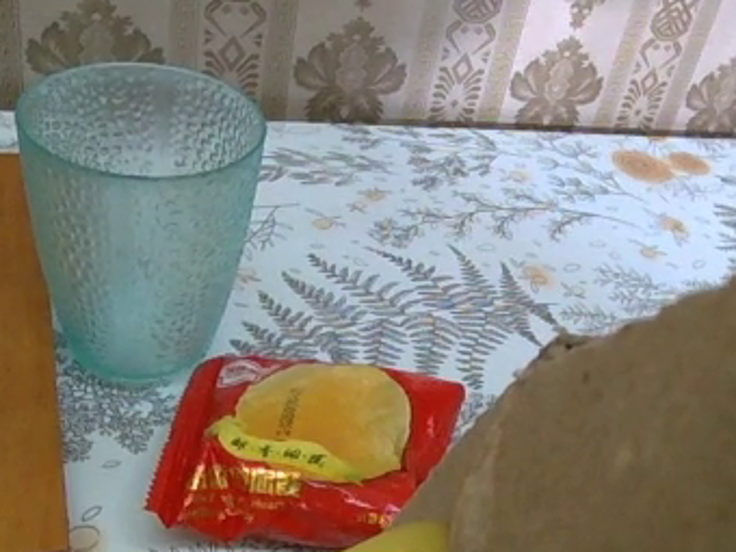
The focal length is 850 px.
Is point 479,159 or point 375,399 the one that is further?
point 479,159

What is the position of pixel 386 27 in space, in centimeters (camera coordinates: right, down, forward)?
(1.1, -14.6, 49.2)

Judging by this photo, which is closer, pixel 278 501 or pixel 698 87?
pixel 278 501

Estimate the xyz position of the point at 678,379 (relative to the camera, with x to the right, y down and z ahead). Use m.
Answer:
(0.021, 0.007, 0.056)

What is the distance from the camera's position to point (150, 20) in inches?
18.01

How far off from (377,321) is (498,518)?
295mm

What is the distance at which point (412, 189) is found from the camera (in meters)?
0.459

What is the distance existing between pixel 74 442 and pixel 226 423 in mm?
55

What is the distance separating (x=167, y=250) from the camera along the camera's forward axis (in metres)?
0.268

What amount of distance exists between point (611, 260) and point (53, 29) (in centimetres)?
31.6

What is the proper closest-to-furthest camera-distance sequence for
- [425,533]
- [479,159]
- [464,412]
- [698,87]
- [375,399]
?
[425,533] < [375,399] < [464,412] < [479,159] < [698,87]

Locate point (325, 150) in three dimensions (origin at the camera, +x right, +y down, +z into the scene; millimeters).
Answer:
(-23, -71, 477)

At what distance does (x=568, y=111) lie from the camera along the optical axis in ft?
1.843

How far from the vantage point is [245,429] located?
0.274m

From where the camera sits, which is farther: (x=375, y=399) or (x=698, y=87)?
(x=698, y=87)

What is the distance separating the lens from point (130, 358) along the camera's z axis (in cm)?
30.3

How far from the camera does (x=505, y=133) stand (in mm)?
532

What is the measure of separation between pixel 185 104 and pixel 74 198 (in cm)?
7.3

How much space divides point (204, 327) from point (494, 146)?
267 millimetres

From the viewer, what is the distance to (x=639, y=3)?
524 millimetres

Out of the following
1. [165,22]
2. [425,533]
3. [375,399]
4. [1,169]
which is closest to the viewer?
[425,533]

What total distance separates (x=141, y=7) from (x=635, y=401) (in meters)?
0.442

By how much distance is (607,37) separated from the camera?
53.4 centimetres
